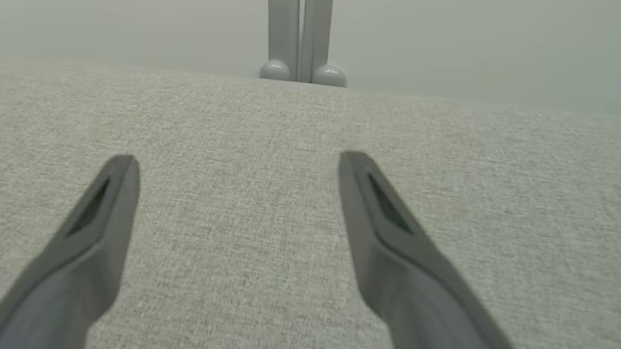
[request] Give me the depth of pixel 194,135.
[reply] 25.6 centimeters
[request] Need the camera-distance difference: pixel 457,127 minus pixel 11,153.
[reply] 5.8 centimeters
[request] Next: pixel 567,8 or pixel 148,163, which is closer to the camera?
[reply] pixel 148,163
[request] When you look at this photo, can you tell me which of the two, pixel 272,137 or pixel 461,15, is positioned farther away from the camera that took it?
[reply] pixel 461,15
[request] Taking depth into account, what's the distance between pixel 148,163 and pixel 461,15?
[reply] 43.4 centimeters
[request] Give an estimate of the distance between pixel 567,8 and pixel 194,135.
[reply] 44.8 centimeters
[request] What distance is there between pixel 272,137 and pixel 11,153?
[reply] 13.4 centimeters
